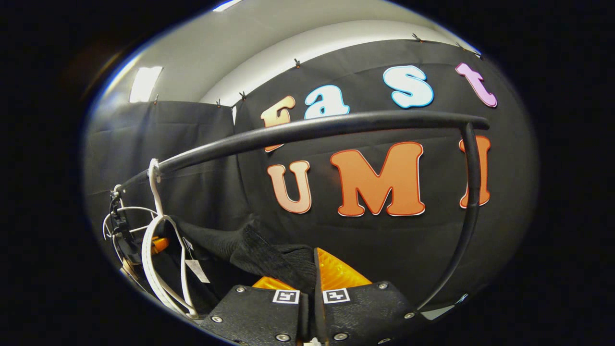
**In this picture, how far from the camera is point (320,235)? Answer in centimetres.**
73.5 cm.

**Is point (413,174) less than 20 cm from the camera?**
No.

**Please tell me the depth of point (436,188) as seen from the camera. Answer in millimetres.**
429 mm.

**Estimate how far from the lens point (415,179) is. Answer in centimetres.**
47.3 cm.

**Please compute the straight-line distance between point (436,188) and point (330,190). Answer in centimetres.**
45.7 cm.

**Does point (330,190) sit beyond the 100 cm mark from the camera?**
No.

